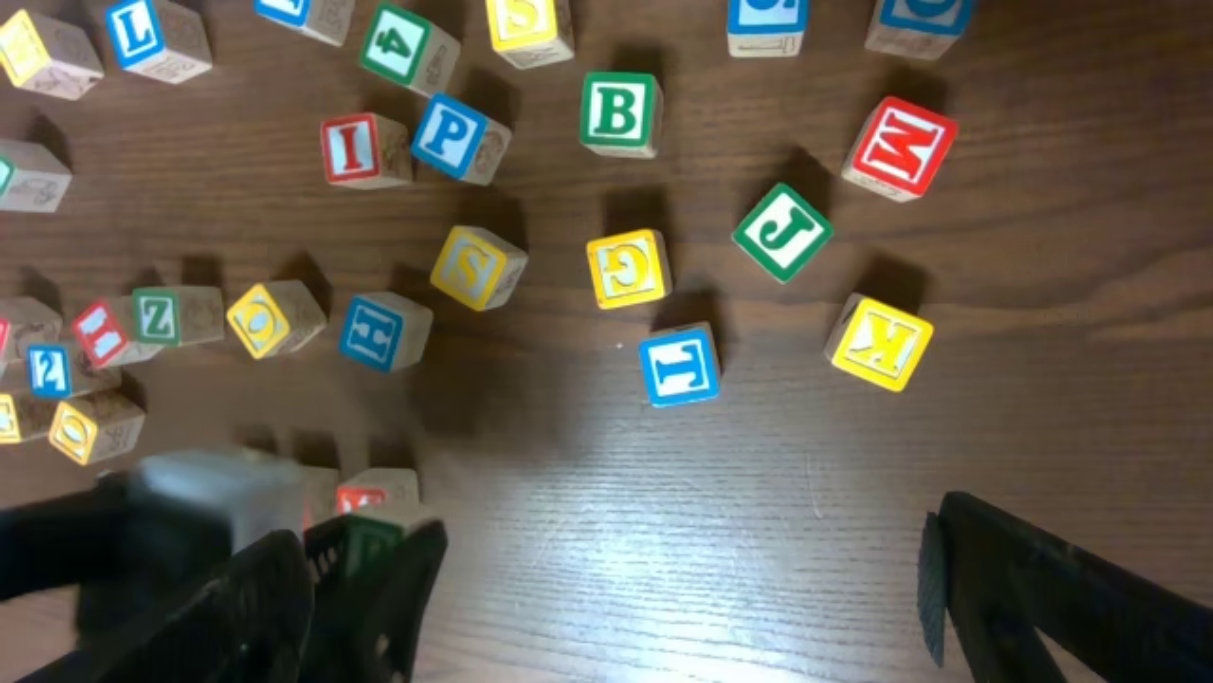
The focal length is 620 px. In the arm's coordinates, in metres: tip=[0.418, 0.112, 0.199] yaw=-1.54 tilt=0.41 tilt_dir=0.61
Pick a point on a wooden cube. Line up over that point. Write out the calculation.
Wooden cube: at (275, 315)
Spot straight below the gripper: (697, 386)
Gap right in the image ≈ -0.212 m
Gap up in the image ≈ 0.027 m
Image right, in the arm's axes = (cos(yaw), sin(yaw)) = (cos(-1.54), sin(-1.54)) = (0.031, -1.000)
Image up, in the arm's axes = (-sin(yaw), cos(yaw)) = (1.000, 0.031)
Move = gap right * image right + gap up * image up = -0.212 * (0.031, -1.000) + 0.027 * (1.000, 0.031) = (0.020, 0.213) m
Goal = tip + move = (0.418, 0.112) + (0.020, 0.213) = (0.438, 0.325) m
Distance to move = sqrt(0.020^2 + 0.213^2) = 0.214 m
Lined up to begin with (within 0.02 m)? 0.214 >= 0.02, so no
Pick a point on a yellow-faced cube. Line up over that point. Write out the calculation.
Yellow-faced cube: at (630, 266)
Spot straight below the gripper: (697, 386)
Gap right in the image ≈ -0.029 m
Gap up in the image ≈ 0.051 m
Image right, in the arm's axes = (cos(yaw), sin(yaw)) = (cos(-1.54), sin(-1.54)) = (0.031, -1.000)
Image up, in the arm's axes = (-sin(yaw), cos(yaw)) = (1.000, 0.031)
Move = gap right * image right + gap up * image up = -0.029 * (0.031, -1.000) + 0.051 * (1.000, 0.031) = (0.050, 0.031) m
Goal = tip + move = (0.418, 0.112) + (0.050, 0.031) = (0.468, 0.143) m
Distance to move = sqrt(0.050^2 + 0.031^2) = 0.059 m
Lined up to begin with (within 0.02 m)? 0.059 >= 0.02, so no
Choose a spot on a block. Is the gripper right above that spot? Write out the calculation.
Block: at (895, 160)
Spot straight below the gripper: (697, 386)
Gap right in the image ≈ 0.075 m
Gap up in the image ≈ 0.092 m
Image right, in the arm's axes = (cos(yaw), sin(yaw)) = (cos(-1.54), sin(-1.54)) = (0.031, -1.000)
Image up, in the arm's axes = (-sin(yaw), cos(yaw)) = (1.000, 0.031)
Move = gap right * image right + gap up * image up = 0.075 * (0.031, -1.000) + 0.092 * (1.000, 0.031) = (0.094, -0.072) m
Goal = tip + move = (0.418, 0.112) + (0.094, -0.072) = (0.512, 0.040) m
Distance to move = sqrt(0.094^2 + (-0.072)^2) = 0.118 m
Lined up (within 0.02 m)? 0.118 >= 0.02, so no
